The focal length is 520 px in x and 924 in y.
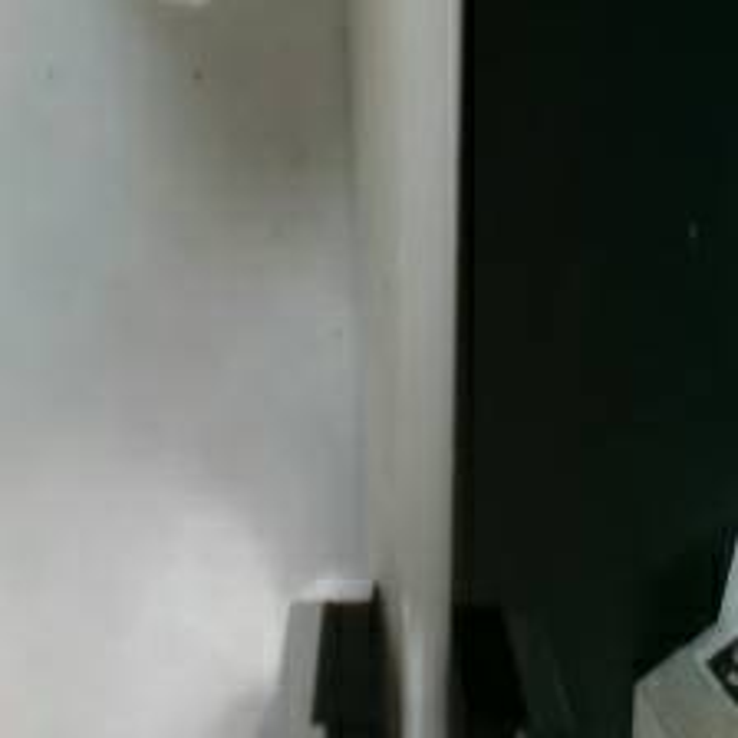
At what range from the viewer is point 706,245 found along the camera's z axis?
128 millimetres

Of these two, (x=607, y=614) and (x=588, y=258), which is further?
(x=607, y=614)

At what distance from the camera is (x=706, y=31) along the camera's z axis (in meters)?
0.115

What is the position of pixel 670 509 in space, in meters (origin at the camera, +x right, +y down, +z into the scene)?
(0.081, 0.022, 0.143)

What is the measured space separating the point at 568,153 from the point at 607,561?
0.066 meters

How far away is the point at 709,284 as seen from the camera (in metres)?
0.131

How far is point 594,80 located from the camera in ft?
0.353

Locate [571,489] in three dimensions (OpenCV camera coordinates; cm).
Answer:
(4.9, 1.8, 12.9)

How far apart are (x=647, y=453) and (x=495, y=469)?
0.149 ft

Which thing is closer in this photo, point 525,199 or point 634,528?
point 525,199

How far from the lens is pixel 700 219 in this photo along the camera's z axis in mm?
125

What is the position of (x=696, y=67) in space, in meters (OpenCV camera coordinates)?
(0.072, -0.037, 0.116)

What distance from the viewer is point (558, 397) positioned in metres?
0.122

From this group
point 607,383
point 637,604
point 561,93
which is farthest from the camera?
point 637,604

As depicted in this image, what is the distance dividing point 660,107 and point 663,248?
19 mm

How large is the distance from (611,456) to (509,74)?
6.4cm

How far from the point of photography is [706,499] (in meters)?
0.148

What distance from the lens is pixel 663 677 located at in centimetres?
15.3

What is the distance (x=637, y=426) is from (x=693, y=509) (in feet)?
0.099

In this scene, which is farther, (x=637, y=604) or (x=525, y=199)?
(x=637, y=604)

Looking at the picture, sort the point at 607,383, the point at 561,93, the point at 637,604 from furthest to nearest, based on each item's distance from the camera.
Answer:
the point at 637,604
the point at 607,383
the point at 561,93

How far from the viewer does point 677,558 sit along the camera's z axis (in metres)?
0.148

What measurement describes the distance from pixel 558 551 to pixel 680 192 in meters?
0.056
